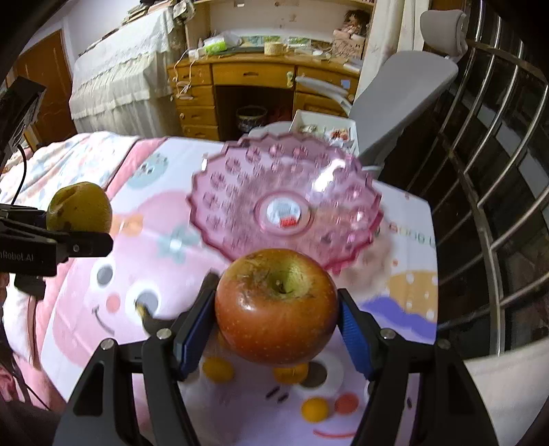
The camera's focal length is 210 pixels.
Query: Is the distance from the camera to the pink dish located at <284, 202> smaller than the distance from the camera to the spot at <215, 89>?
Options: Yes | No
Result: Yes
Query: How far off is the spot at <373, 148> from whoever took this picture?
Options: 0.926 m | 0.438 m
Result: 0.438 m
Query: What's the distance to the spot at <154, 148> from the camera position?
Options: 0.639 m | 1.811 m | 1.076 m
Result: 0.639 m
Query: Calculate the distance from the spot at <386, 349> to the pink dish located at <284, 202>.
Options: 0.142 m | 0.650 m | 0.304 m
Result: 0.304 m
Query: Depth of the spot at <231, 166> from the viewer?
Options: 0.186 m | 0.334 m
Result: 0.334 m
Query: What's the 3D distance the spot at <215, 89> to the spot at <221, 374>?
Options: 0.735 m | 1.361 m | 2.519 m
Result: 1.361 m
